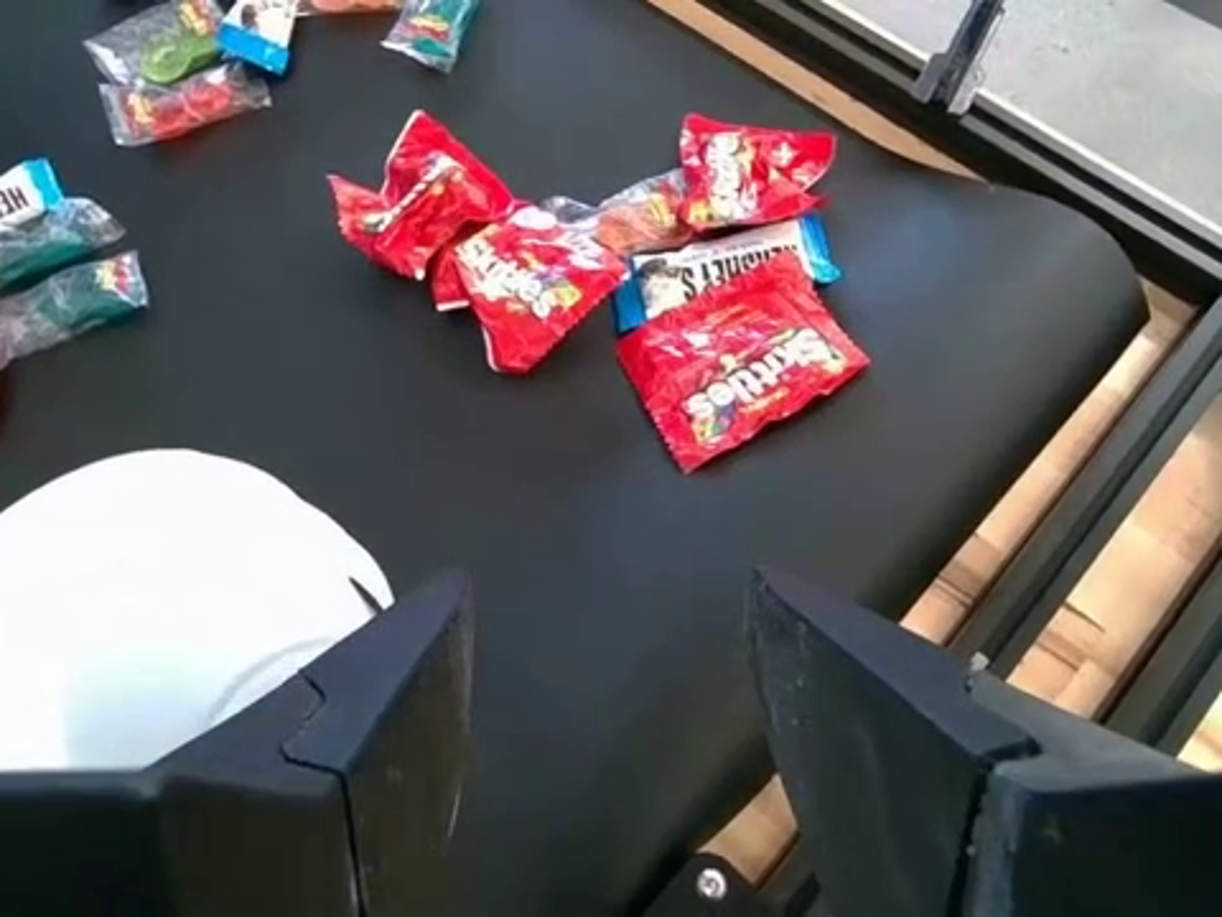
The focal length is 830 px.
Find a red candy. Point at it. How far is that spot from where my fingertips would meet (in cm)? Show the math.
Where the fingertips would meet: pixel (622, 597), depth ~ 10.9 cm
Red candy: pixel (744, 355), depth ~ 32.6 cm
Ahead = object depth - fingertip depth = 32.6 - 10.9 = 21.7 cm
Right of the fingertips ~ 6.9 cm
Down from the fingertips ~ -5.9 cm
Straight-line distance = sqrt(ahead**2 + right**2 + down**2) = sqrt(21.7**2 + 6.9**2 + (-5.9)**2) = 23.5 cm
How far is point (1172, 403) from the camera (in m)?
0.318
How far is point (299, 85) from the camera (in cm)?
41.0
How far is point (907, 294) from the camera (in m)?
0.338
